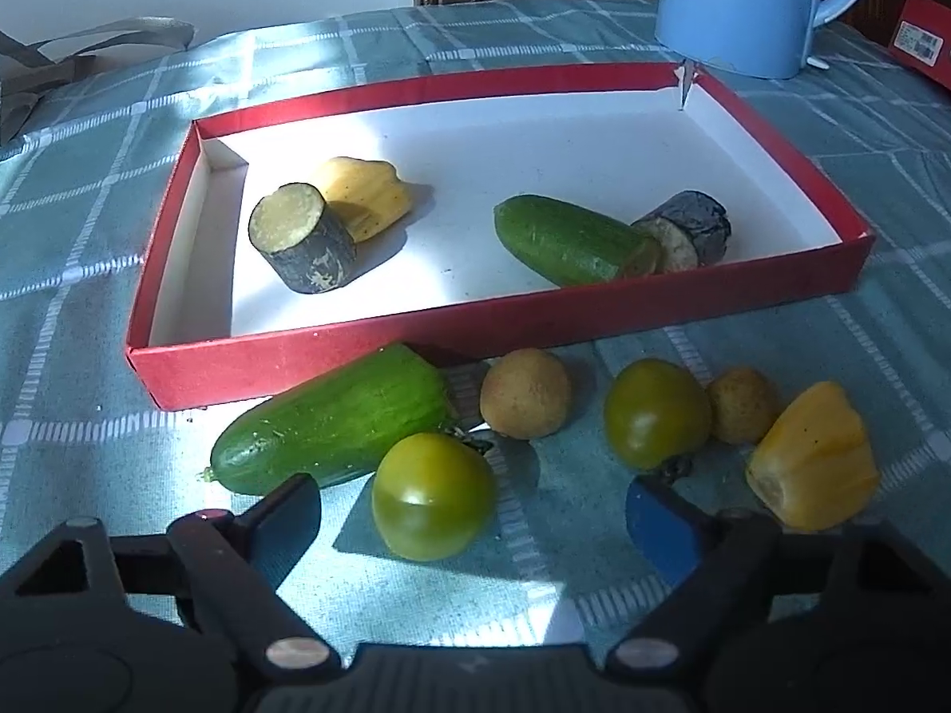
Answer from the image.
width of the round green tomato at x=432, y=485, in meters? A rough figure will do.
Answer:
0.03
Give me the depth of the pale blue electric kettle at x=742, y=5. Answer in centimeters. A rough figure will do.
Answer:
42
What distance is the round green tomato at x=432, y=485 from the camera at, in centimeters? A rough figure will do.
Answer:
15
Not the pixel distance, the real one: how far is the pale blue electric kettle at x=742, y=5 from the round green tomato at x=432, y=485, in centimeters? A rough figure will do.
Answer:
49
